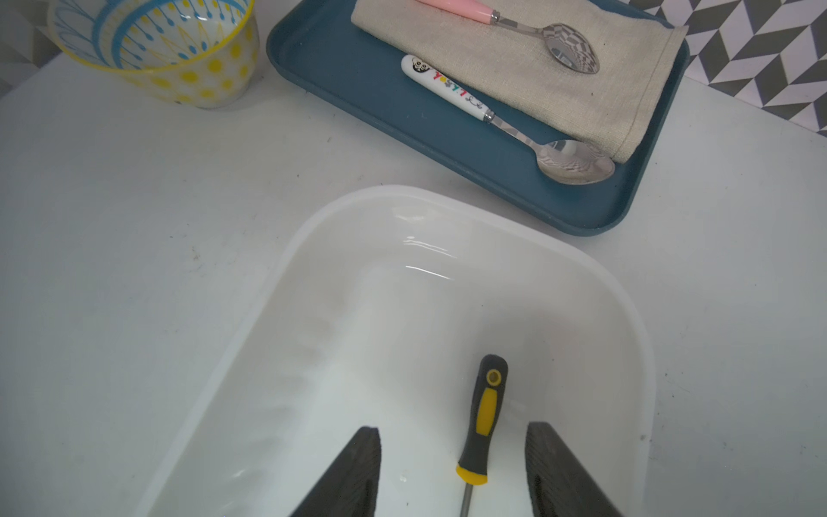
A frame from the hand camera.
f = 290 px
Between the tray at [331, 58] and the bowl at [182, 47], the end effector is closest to the tray.
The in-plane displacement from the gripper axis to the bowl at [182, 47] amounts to 20.9 cm to the left and 13.2 cm up.
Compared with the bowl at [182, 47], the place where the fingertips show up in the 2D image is lower.
